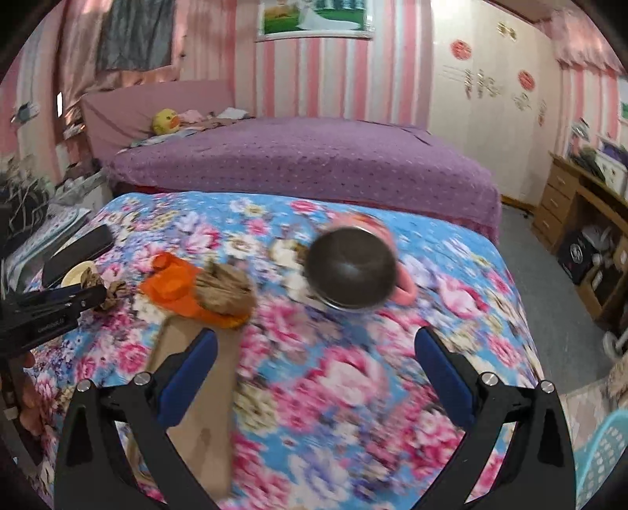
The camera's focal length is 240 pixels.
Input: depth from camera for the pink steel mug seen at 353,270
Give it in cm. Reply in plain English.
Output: Measured from the camera, the pink steel mug seen at 353,270 is 22.2 centimetres away.
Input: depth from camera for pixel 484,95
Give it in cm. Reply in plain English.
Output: Measured from the camera, pixel 484,95 is 138.9 centimetres away.
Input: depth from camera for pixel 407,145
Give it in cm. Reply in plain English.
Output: Measured from the camera, pixel 407,145 is 96.9 centimetres away.
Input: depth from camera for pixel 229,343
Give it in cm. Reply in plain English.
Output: Measured from the camera, pixel 229,343 is 17.0 centimetres away.
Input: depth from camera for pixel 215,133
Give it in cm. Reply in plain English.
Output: Measured from the camera, pixel 215,133 is 131.2 centimetres away.
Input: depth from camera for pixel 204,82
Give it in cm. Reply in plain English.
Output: Measured from the camera, pixel 204,82 is 190.2 centimetres away.
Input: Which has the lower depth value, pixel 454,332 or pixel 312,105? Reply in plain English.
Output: In the depth comparison of pixel 454,332 and pixel 312,105, the closer one is pixel 454,332.
